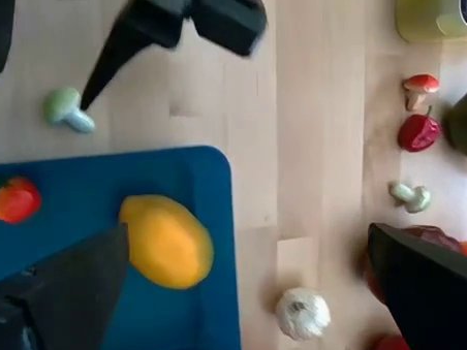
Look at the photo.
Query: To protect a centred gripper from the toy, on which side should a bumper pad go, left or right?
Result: Left.
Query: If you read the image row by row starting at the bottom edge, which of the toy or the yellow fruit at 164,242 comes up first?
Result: The yellow fruit.
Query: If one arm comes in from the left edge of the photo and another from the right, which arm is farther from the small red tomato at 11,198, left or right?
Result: Right.
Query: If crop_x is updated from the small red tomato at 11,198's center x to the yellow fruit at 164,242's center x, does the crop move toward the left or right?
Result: Right.
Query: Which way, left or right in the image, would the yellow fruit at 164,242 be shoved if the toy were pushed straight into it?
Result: Right.
